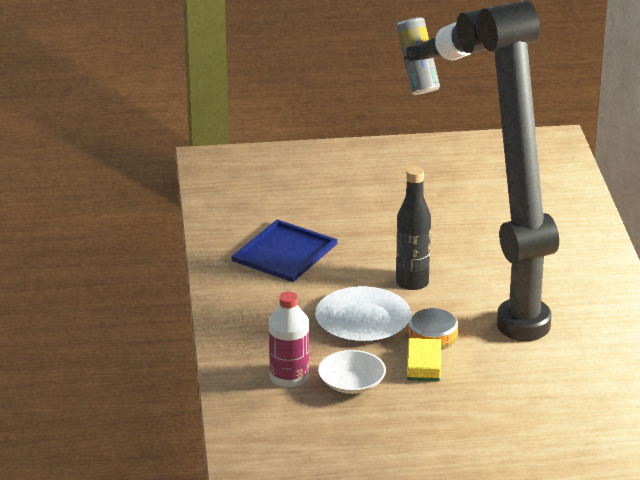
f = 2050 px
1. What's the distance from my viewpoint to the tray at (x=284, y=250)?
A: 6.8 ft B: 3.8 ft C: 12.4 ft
C
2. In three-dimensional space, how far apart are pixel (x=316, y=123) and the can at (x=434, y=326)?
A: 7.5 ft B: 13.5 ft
A
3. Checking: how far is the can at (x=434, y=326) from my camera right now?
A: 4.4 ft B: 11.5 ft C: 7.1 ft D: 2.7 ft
B
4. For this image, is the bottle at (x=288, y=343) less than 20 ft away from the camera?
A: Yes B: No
A
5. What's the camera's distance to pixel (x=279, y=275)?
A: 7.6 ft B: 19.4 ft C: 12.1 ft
C
